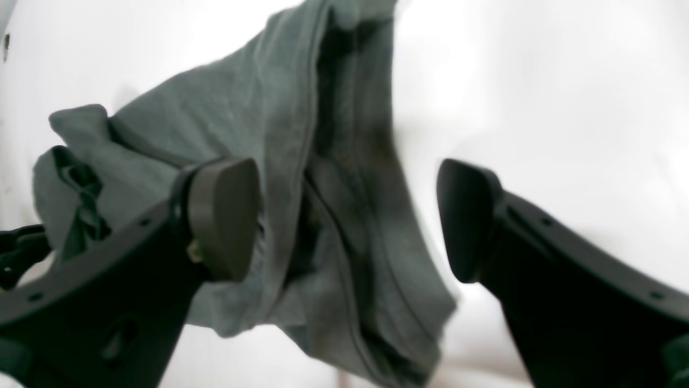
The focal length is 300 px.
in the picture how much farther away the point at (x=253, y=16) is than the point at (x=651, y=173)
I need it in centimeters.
8.8 centimetres
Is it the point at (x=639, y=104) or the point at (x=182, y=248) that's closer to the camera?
the point at (x=182, y=248)
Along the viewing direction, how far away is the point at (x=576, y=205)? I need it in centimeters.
10.8 centimetres
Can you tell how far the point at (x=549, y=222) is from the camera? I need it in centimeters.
6.7 centimetres
